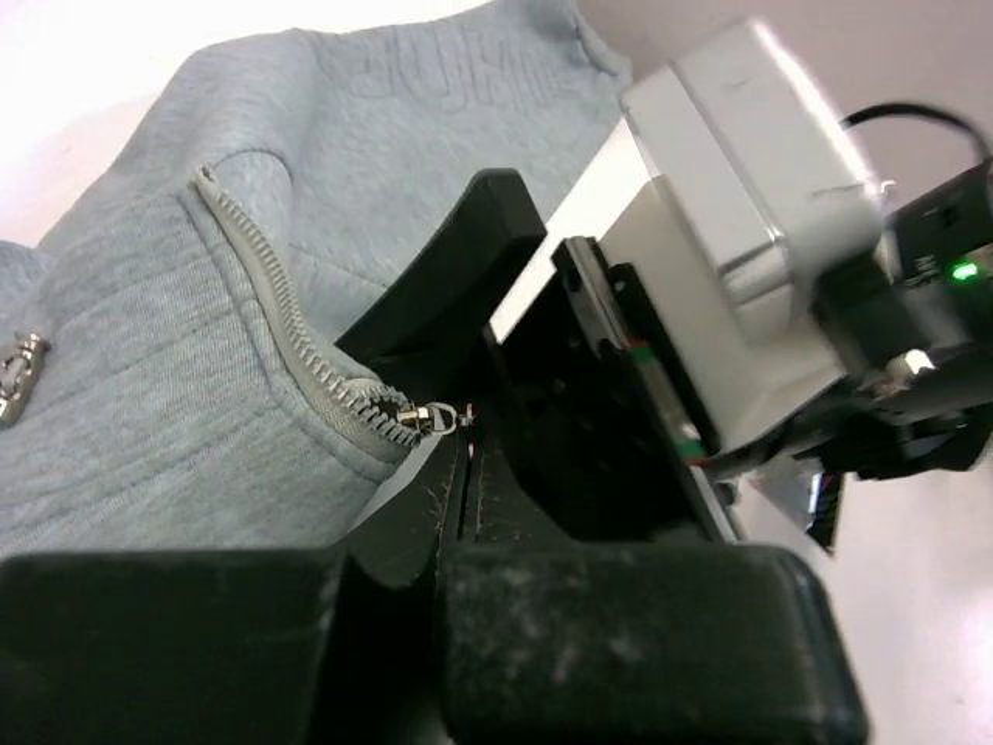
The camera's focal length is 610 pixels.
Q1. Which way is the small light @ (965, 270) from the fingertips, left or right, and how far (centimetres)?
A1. Right 11.7 cm.

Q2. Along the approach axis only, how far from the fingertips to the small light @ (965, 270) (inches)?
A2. 1.1 in.

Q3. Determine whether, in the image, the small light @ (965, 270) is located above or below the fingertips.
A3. Above.

